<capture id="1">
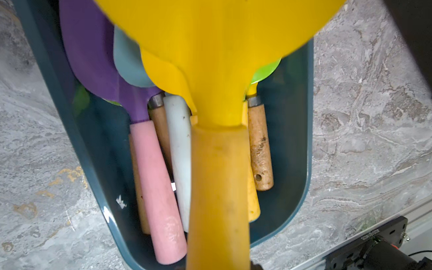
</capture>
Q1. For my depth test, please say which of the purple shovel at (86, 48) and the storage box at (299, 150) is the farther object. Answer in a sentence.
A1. When the purple shovel at (86, 48) and the storage box at (299, 150) are compared by camera distance, the farther is the storage box.

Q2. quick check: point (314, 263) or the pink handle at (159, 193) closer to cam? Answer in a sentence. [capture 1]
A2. Between the pink handle at (159, 193) and point (314, 263), the nearer to the camera turns out to be the pink handle at (159, 193).

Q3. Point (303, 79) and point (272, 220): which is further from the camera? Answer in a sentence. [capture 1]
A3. Between point (303, 79) and point (272, 220), the one lying at greater depth is point (272, 220).

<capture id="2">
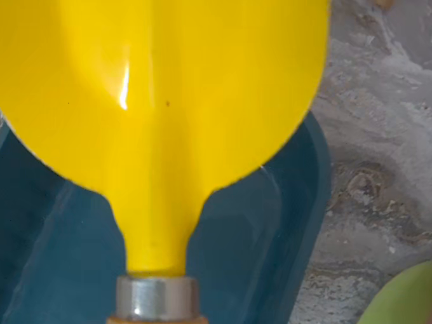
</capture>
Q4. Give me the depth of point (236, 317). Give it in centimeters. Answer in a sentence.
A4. In this image, the depth of point (236, 317) is roughly 23.8 cm.

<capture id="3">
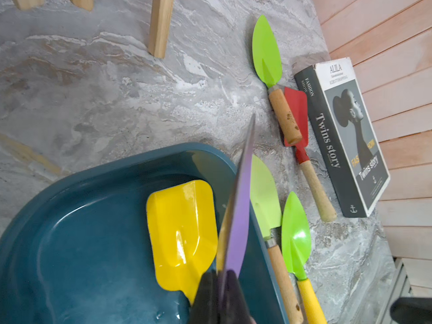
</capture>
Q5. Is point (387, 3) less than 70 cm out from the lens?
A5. Yes

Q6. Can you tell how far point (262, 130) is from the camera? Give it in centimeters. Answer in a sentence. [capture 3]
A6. The camera's distance to point (262, 130) comes out to 32.7 cm.

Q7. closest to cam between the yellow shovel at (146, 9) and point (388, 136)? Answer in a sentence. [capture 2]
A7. Of point (388, 136) and the yellow shovel at (146, 9), the one nearer the lens is the yellow shovel at (146, 9).

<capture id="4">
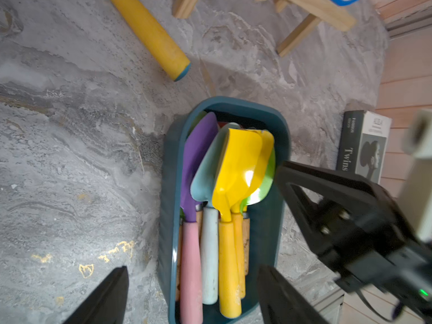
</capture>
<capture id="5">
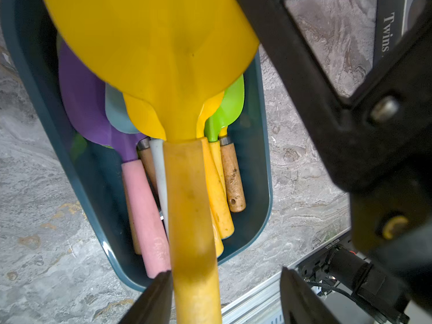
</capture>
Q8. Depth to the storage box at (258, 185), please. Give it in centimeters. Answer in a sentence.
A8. The depth of the storage box at (258, 185) is 22.1 cm.

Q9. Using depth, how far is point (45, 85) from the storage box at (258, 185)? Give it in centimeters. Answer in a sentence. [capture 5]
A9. distance from point (45, 85) to the storage box at (258, 185) is roughly 19.4 cm

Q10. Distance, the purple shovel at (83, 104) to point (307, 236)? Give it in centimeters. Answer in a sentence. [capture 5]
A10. The straight-line distance between the purple shovel at (83, 104) and point (307, 236) is 39.3 cm.

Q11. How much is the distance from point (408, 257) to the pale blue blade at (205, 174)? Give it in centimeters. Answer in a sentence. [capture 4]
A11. The actual distance between point (408, 257) and the pale blue blade at (205, 174) is close to 16.4 cm.

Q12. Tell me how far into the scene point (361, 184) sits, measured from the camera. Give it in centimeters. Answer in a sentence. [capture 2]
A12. The distance from the camera to point (361, 184) is 26.4 cm.

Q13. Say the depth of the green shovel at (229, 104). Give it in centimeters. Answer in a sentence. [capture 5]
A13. The green shovel at (229, 104) has a depth from the camera of 19.4 cm.

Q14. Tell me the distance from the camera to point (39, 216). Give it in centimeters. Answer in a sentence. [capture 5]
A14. The camera is separated from point (39, 216) by 18.5 cm.

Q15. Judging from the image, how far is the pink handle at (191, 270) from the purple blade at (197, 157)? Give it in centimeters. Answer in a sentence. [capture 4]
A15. The pink handle at (191, 270) and the purple blade at (197, 157) sit about 11.3 cm from each other.

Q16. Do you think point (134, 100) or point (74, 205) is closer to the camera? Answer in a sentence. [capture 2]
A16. Looking at point (134, 100) and point (74, 205), the camera sits closer to point (134, 100).

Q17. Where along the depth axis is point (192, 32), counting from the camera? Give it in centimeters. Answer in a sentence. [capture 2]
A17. The distance between the lens and point (192, 32) is 8.9 cm.

